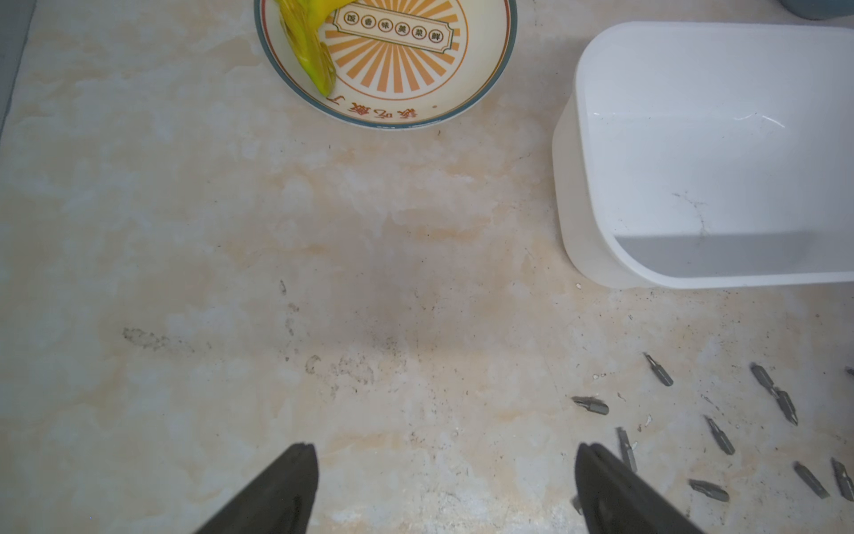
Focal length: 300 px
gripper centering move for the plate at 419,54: Left by 0.011 m, up by 0.129 m.
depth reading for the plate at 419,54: 0.244 m.
